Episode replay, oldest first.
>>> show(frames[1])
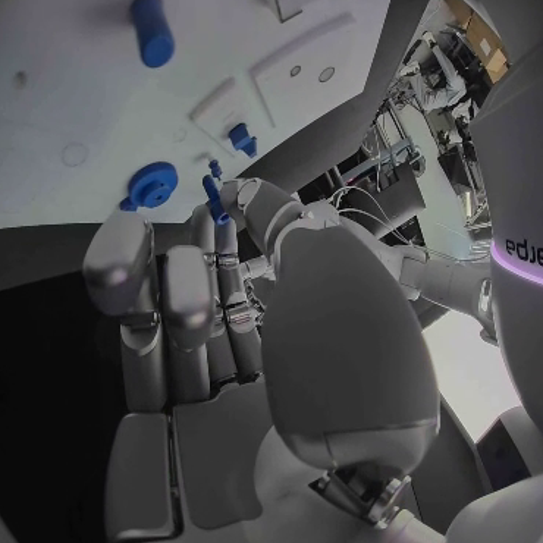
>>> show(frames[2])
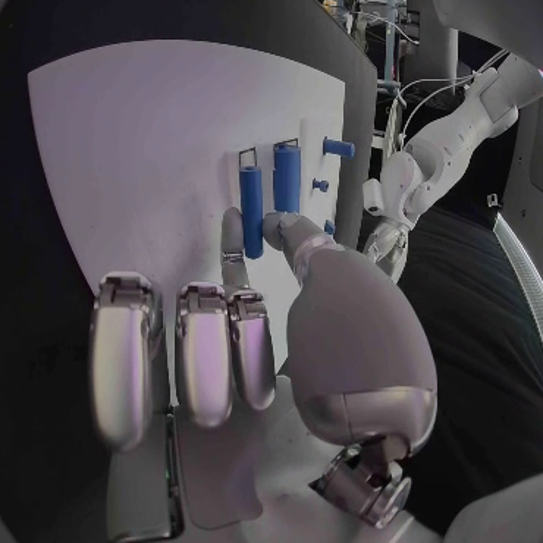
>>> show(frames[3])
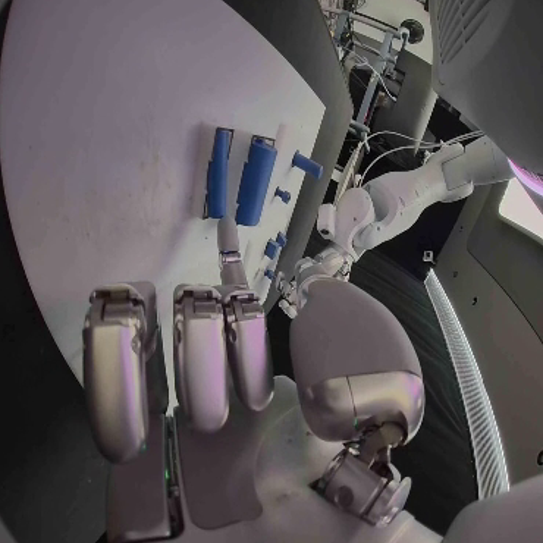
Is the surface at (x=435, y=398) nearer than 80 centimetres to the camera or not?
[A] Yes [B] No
B

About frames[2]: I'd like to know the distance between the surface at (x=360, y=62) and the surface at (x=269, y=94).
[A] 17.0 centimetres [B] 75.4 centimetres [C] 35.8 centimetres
C

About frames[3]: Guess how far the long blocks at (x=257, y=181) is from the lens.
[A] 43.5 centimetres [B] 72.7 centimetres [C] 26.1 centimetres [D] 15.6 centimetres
D

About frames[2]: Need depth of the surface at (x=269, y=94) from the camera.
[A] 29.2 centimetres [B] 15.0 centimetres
B

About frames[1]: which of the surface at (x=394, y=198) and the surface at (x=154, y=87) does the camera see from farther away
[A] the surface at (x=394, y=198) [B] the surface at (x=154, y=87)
A

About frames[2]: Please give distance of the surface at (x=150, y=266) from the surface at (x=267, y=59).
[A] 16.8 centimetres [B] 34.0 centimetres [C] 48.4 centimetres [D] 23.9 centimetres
A

